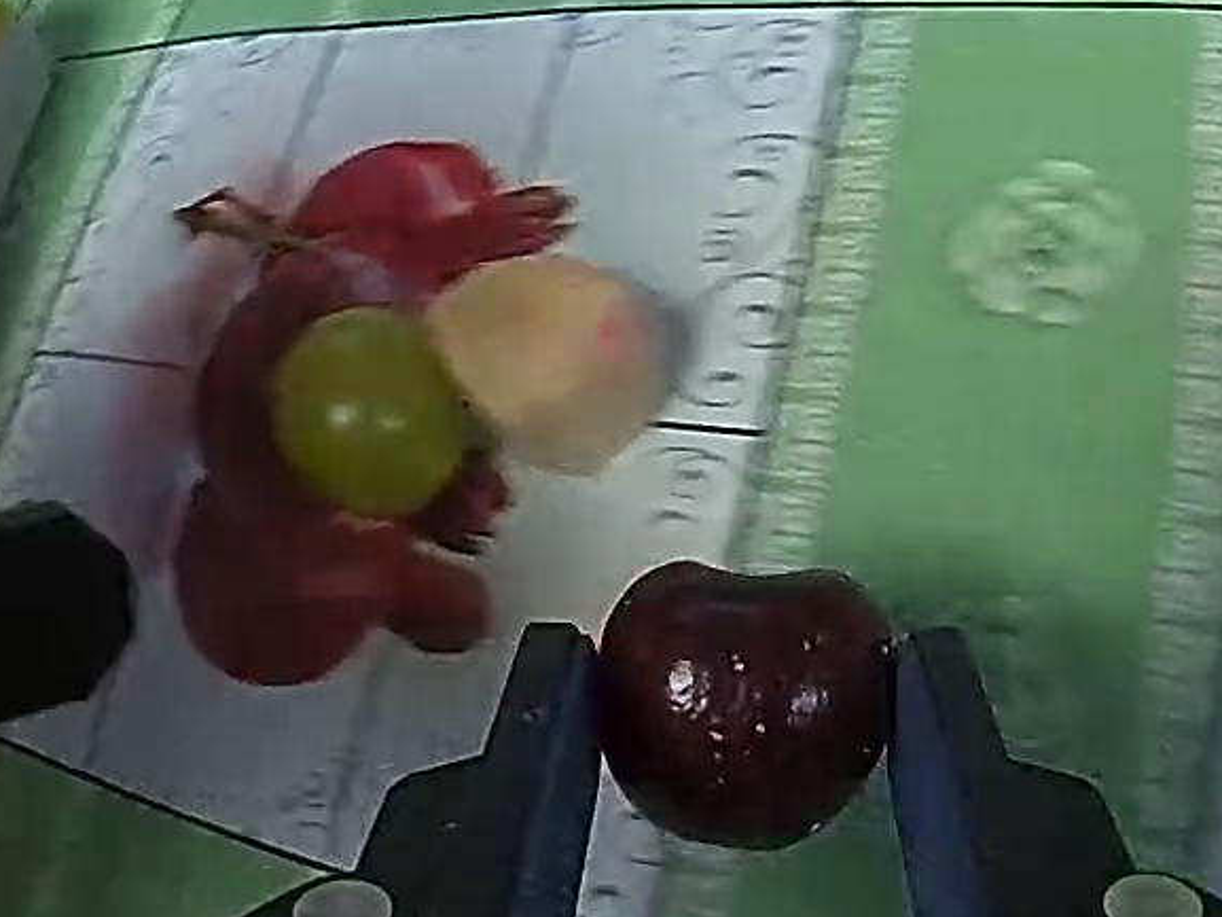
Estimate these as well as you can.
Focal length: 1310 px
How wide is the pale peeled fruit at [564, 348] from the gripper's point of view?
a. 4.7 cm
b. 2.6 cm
b
